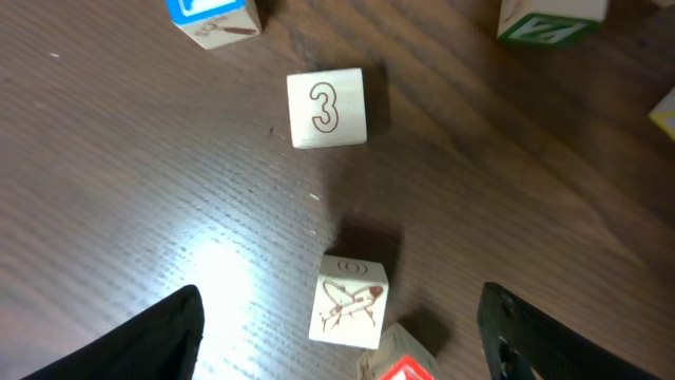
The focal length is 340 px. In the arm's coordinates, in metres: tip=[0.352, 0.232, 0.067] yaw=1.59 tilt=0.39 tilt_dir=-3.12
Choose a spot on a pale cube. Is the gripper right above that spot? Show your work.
Pale cube: at (402, 360)
Spot straight below the gripper: (334, 261)
Offset right in the picture: about 0.029 m
Offset up in the picture: about -0.040 m
Picture right, in the arm's axes = (cos(yaw), sin(yaw)) = (cos(1.59), sin(1.59)) = (-0.019, 1.000)
Picture up, in the arm's axes = (-sin(yaw), cos(yaw)) = (-1.000, -0.019)
Move = offset right * picture right + offset up * picture up = 0.029 * (-0.019, 1.000) + (-0.040) * (-1.000, -0.019) = (0.039, 0.030) m
Goal = tip + move = (0.352, 0.232) + (0.039, 0.030) = (0.391, 0.262) m
Distance to move = sqrt(0.039^2 + 0.030^2) = 0.049 m
Lined up (within 0.02 m)? 0.049 >= 0.02, so no
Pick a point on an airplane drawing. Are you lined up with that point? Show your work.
Airplane drawing: at (352, 302)
Spot straight below the gripper: (334, 261)
Offset right in the picture: about 0.008 m
Offset up in the picture: about -0.014 m
Picture right, in the arm's axes = (cos(yaw), sin(yaw)) = (cos(1.59), sin(1.59)) = (-0.019, 1.000)
Picture up, in the arm's axes = (-sin(yaw), cos(yaw)) = (-1.000, -0.019)
Move = offset right * picture right + offset up * picture up = 0.008 * (-0.019, 1.000) + (-0.014) * (-1.000, -0.019) = (0.014, 0.008) m
Goal = tip + move = (0.352, 0.232) + (0.014, 0.008) = (0.366, 0.240) m
Distance to move = sqrt(0.014^2 + 0.008^2) = 0.016 m
Lined up (within 0.02 m)? 0.016 < 0.02, so yes
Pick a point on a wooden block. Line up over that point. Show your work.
Wooden block: at (218, 21)
Spot straight below the gripper: (334, 261)
Offset right in the picture: about -0.048 m
Offset up in the picture: about 0.102 m
Picture right, in the arm's axes = (cos(yaw), sin(yaw)) = (cos(1.59), sin(1.59)) = (-0.019, 1.000)
Picture up, in the arm's axes = (-sin(yaw), cos(yaw)) = (-1.000, -0.019)
Move = offset right * picture right + offset up * picture up = -0.048 * (-0.019, 1.000) + 0.102 * (-1.000, -0.019) = (-0.101, -0.050) m
Goal = tip + move = (0.352, 0.232) + (-0.101, -0.050) = (0.251, 0.182) m
Distance to move = sqrt((-0.101)^2 + (-0.050)^2) = 0.113 m
Lined up to begin with (within 0.02 m)? 0.113 >= 0.02, so no
